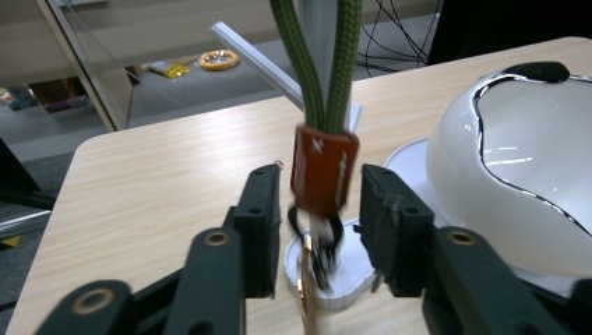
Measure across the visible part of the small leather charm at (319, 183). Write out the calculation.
Real size ≈ 2.5 cm
Opposite edges: (315, 213), (328, 135)
Apparent size = √((328 - 315)² + (213 - 135)²) = 79 px
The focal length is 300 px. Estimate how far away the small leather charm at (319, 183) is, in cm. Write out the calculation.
Depth = focal length · real size / apparent size = 300 · 2.5 / 79 = 9.5 cm
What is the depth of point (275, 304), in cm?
20.4
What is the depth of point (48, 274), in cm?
22.8
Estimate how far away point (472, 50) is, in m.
1.274
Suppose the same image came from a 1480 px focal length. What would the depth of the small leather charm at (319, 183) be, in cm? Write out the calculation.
Depth = focal length · real size / apparent size = 1480 · 2.5 / 79 = 46.8 cm
